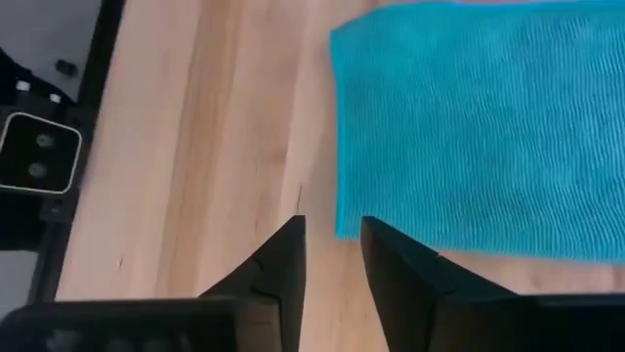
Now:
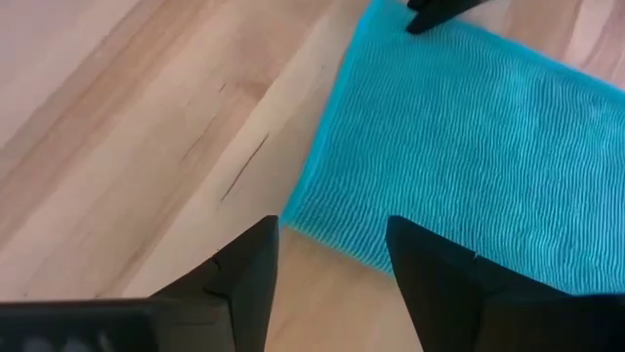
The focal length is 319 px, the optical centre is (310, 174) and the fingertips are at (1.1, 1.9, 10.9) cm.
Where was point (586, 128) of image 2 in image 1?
[577, 49]
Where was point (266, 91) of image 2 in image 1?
[286, 153]
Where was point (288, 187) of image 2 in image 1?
[332, 212]
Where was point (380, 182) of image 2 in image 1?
[394, 182]
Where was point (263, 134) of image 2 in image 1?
[298, 187]
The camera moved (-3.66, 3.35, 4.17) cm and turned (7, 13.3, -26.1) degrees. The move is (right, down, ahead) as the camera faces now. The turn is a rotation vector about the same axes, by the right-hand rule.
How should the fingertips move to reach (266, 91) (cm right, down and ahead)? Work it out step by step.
Same point in image 1: (286, 153)
Lens distortion: small
With the camera's turn undone = (286, 153) rotated by (-7, -13.3, 26.1) degrees = (215, 165)
Disparity in y = 165 - 91 = 74 px
Pixels from centre = 165 - 174 = -9 px
Depth = (focal length * move down - pixels from centre * move ahead) / disparity = (319 * 3.35 - (-9) * 4.17) / 74 = (1068.65 - (-37.53)) / 74 = 1106.18 / 74 = 14.9 cm
Right of the camera = (x - centre x) * depth / focal length = (266 - 310) * 14.9 / 319 = -2.1 cm
Down from the camera = (y - centre y) * depth / focal length = (91 - 174) * 14.9 / 319 = -3.9 cm
From the fingertips = (right, down, depth) - fingertips = (-2.1, -3.9, 14.9) - (1.1, 1.9, 10.9) = (-3.2, -5.8, 4.0) cm
Would the fingertips close on that exact spot? no
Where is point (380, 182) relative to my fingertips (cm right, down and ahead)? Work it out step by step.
Same point in image 1: (394, 182)
Lens distortion: small
With the camera's turn undone = (394, 182) rotated by (-7, -13.3, 26.1) degrees = (301, 239)
Disparity in x = 301 - 380 = -79 px
Pixels from centre = 301 - 310 = -9 px
Depth = (focal length * move right - pixels from centre * move ahead) / disparity = (319 * (-3.66) - (-9) * 4.17) / (-79) = (-1167.54 - (-37.53)) / (-79) = -1130.01 / (-79) = 14.3 cm
Right of the camera = (x - centre x) * depth / focal length = (380 - 310) * 14.3 / 319 = 3.1 cm
Down from the camera = (y - centre y) * depth / focal length = (182 - 174) * 14.3 / 319 = 0.4 cm
From the fingertips = (right, down, depth) - fingertips = (3.1, 0.4, 14.3) - (1.1, 1.9, 10.9) = (2.0, -1.5, 3.4) cm
Would the fingertips close on that exact spot? no
